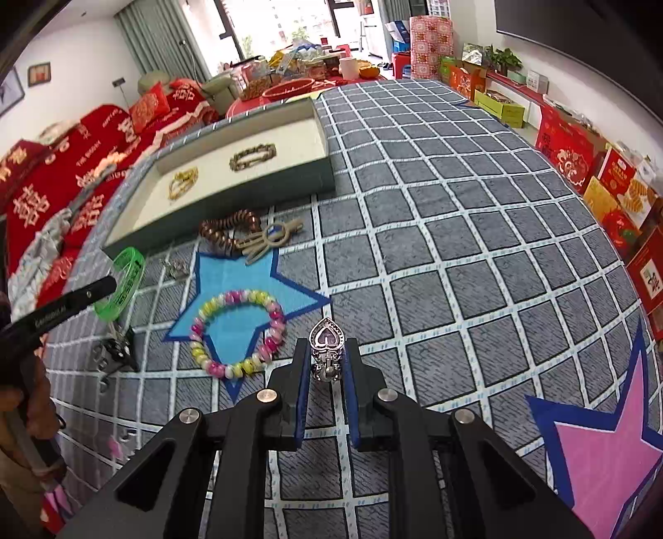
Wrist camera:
Seen from the camera, pixel [459, 132] lies at a depth of 9.5in.
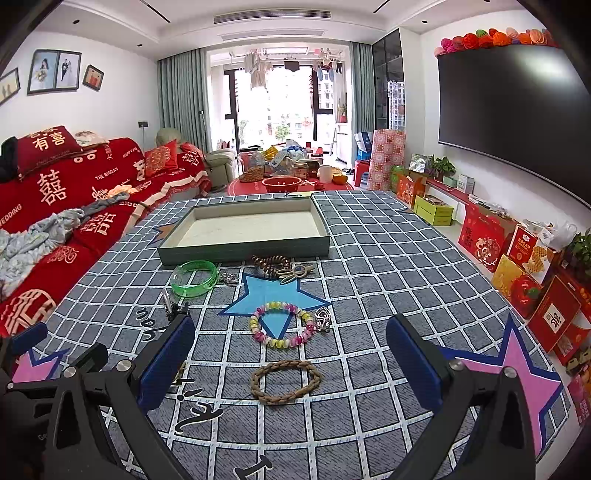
Seen from the camera, pixel [363, 130] lies at a depth of 121.7in.
